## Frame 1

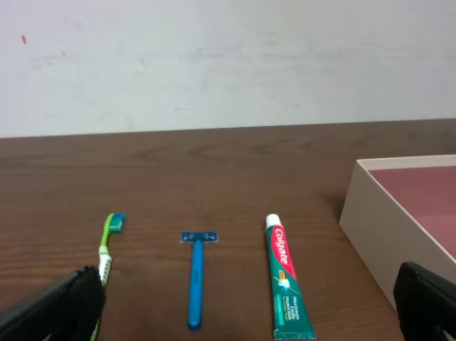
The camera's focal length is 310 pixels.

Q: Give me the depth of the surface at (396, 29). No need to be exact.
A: 58 cm
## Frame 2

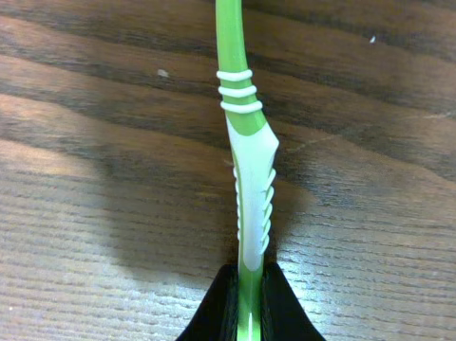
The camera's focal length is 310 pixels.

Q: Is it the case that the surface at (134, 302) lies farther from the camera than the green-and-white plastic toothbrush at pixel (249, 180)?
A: yep
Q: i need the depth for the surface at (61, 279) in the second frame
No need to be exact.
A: 10 cm
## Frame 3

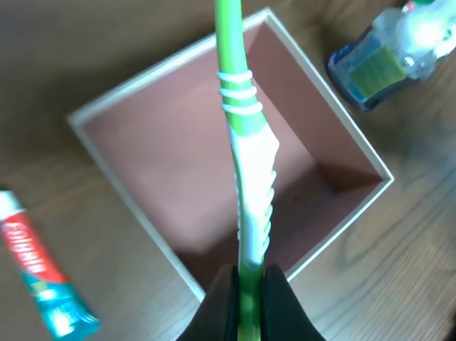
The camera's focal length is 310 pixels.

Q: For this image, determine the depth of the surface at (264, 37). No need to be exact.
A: 29 cm
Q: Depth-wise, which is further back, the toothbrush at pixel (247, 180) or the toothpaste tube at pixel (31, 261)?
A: the toothpaste tube
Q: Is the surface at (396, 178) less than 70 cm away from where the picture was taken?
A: yep
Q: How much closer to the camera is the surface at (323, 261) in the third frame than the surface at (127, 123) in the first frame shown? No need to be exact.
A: 24 cm
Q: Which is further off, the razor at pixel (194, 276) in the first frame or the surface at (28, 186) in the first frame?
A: the surface at (28, 186) in the first frame
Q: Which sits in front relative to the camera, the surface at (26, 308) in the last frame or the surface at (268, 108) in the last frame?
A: the surface at (26, 308) in the last frame
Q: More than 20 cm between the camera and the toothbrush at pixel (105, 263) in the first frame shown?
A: yep
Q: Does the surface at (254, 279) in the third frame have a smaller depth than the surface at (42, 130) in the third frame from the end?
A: yep
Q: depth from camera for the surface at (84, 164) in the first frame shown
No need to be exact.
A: 49 cm
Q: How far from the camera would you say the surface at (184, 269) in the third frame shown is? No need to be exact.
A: 22 cm
